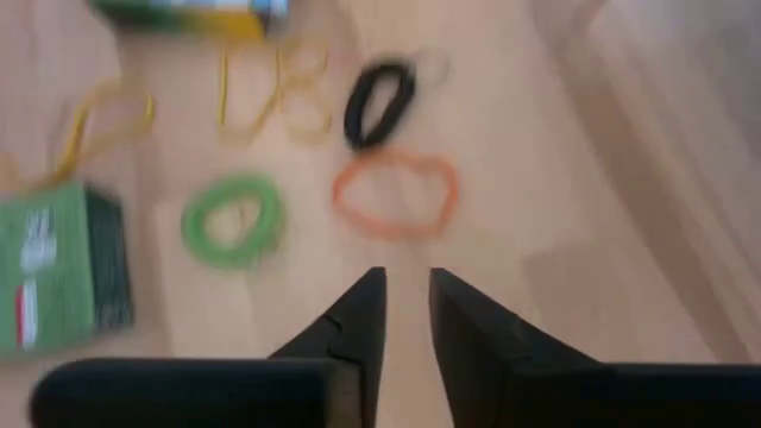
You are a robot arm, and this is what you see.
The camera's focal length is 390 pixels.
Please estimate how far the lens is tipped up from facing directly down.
15°.
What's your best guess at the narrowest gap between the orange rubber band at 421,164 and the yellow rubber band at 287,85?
0.9 inches.
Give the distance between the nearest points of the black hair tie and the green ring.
1.8 inches.
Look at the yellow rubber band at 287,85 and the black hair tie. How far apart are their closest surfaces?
0.4 inches.
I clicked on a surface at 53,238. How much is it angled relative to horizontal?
0°.
